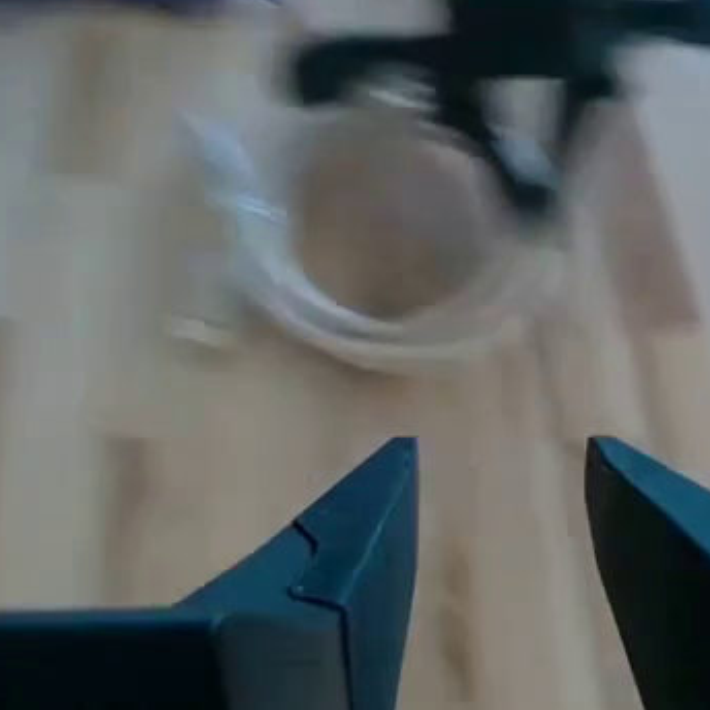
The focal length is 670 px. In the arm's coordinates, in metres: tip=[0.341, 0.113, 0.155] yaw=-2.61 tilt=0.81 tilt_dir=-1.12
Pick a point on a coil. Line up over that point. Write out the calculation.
Coil: at (397, 275)
Going straight down, the gripper lands at: (438, 583)
Error right in the image ≈ -0.021 m
Error up in the image ≈ 0.135 m
Image right, in the arm's axes = (cos(yaw), sin(yaw)) = (cos(-2.61), sin(-2.61)) = (-0.862, -0.507)
Image up, in the arm's axes = (-sin(yaw), cos(yaw)) = (0.507, -0.862)
Move = error right × image right + error up × image up = -0.021 × (-0.862, -0.507) + 0.135 × (0.507, -0.862) = (0.087, -0.106) m
Goal = tip + move = (0.341, 0.113) + (0.087, -0.106) = (0.428, 0.007) m
Length of the move = √(0.087² + (-0.106)²) = 0.137 m
Lined up before the move (within 0.02 m)? 0.137 ≥ 0.02, so no
